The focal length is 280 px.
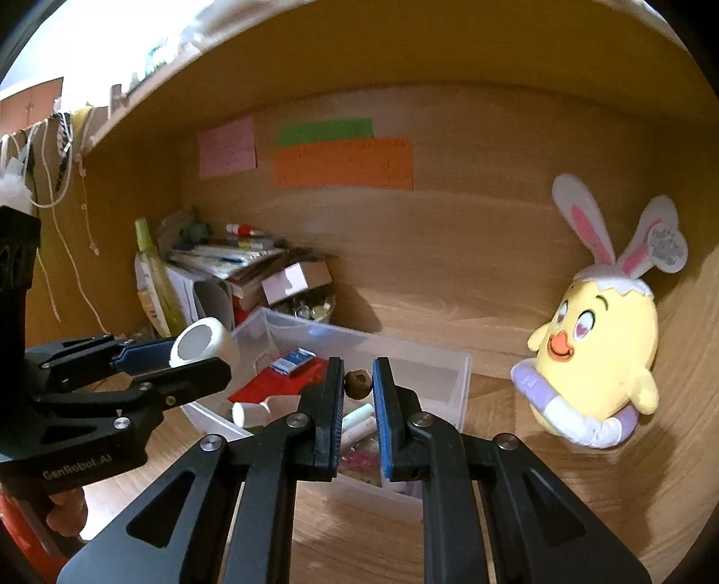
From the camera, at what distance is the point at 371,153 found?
0.308 m

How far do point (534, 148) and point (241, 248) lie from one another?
40.4 centimetres

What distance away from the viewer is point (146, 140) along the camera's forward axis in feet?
1.177

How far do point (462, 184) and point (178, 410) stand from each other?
0.444 metres

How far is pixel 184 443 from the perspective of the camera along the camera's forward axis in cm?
24.0

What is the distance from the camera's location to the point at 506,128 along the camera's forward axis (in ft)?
0.749

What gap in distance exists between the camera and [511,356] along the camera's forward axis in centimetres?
34.6

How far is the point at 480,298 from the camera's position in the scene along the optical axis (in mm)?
336

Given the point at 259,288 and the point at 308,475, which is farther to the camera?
the point at 259,288

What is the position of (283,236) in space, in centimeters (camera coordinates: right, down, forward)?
(-11.1, -9.6, 41.7)

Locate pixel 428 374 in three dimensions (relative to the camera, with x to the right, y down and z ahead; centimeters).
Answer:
(7.9, 8.2, 28.3)

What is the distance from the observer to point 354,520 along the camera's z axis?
0.593 feet

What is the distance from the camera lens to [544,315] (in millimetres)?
305

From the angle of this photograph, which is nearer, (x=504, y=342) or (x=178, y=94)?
(x=178, y=94)

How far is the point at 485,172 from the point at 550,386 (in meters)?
0.234

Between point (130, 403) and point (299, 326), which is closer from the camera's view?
point (130, 403)

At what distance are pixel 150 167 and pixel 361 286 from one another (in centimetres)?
47.5

